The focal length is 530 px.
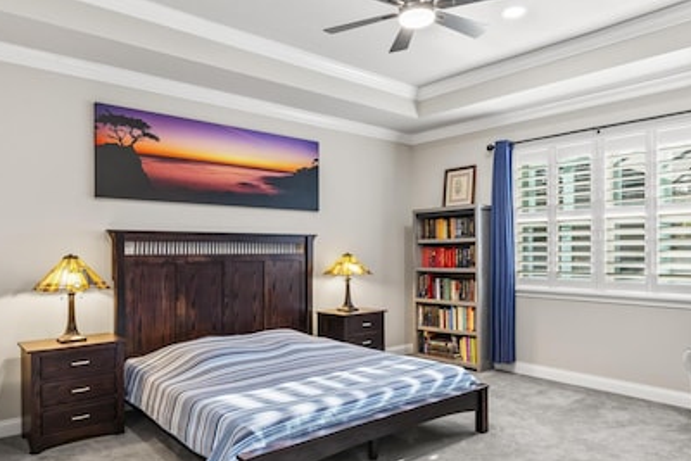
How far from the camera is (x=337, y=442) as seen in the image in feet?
9.39

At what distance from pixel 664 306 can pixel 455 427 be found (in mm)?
2137

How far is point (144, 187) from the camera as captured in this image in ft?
14.1

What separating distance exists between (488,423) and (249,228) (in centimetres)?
269

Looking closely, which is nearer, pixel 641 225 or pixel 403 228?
pixel 641 225

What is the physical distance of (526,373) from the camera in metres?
5.38

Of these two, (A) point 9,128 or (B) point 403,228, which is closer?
(A) point 9,128

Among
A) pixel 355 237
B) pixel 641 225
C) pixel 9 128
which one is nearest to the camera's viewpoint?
pixel 9 128

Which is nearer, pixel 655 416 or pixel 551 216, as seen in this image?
pixel 655 416

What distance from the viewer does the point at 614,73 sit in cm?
432

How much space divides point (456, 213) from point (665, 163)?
2.03 metres

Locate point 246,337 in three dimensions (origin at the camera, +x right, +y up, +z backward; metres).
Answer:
(-0.82, -0.89, -4.34)

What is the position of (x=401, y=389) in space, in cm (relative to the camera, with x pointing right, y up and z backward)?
(35, -100, -330)

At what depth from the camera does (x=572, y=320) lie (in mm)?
5081

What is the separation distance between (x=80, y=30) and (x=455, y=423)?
3.76 m

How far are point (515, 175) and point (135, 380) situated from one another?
4096mm

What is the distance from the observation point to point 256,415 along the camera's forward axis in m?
2.69

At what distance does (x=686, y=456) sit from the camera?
3.30 m

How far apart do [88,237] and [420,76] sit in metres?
3.39

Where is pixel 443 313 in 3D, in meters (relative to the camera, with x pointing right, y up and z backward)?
(1.08, -0.92, -5.88)

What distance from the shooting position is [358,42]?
4.41 metres

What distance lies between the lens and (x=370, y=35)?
14.1 feet

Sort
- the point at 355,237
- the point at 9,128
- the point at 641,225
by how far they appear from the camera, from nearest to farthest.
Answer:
the point at 9,128
the point at 641,225
the point at 355,237
